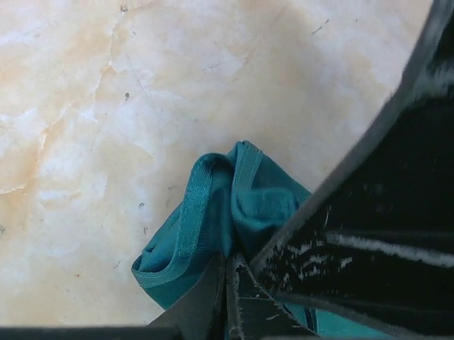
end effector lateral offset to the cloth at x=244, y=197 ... Right 6 mm
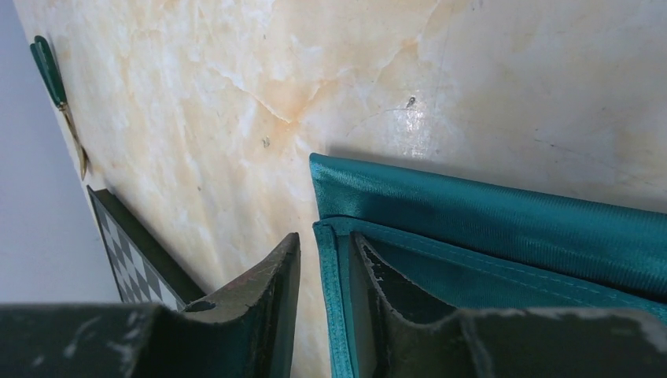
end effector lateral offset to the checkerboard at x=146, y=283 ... Left 201 mm
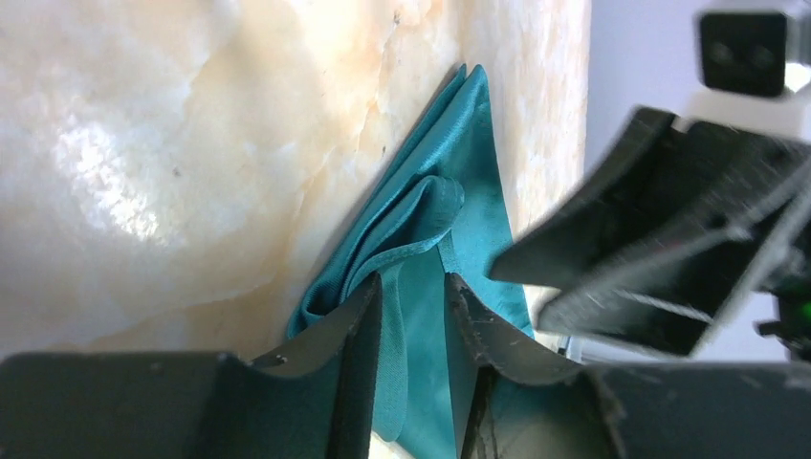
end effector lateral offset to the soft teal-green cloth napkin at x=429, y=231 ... Right 7 mm
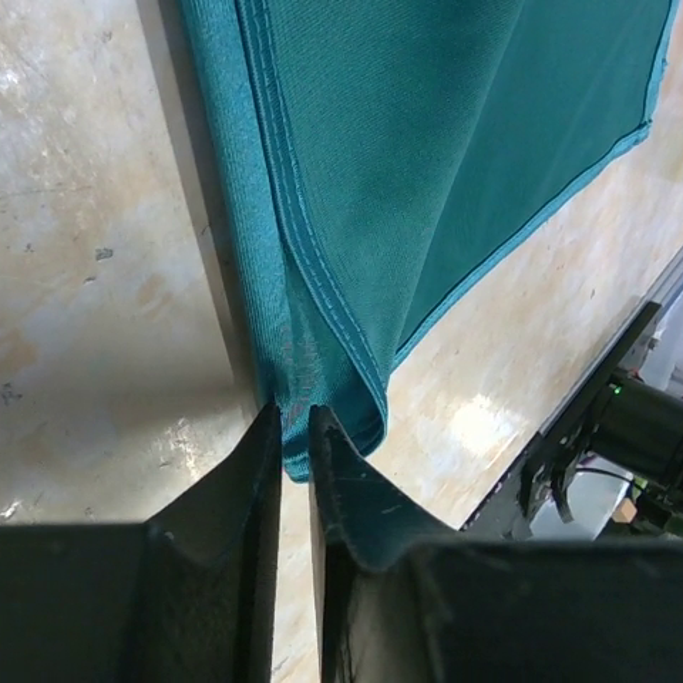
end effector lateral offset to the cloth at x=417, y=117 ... Right 29 mm
